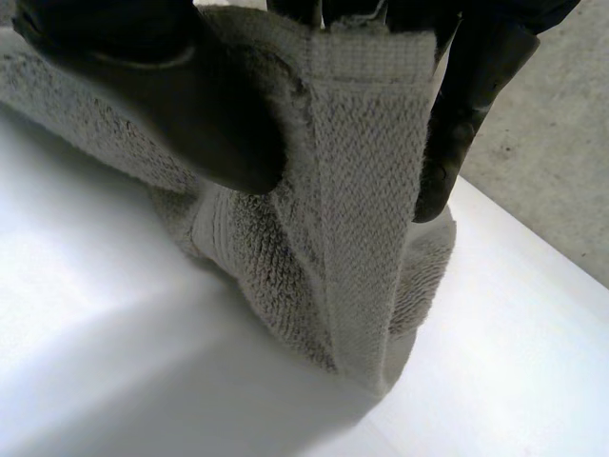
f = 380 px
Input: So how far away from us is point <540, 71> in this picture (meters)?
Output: 0.550
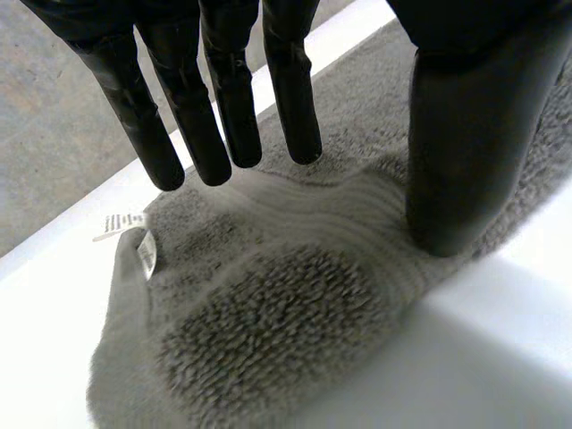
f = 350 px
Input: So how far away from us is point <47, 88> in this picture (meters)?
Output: 0.486
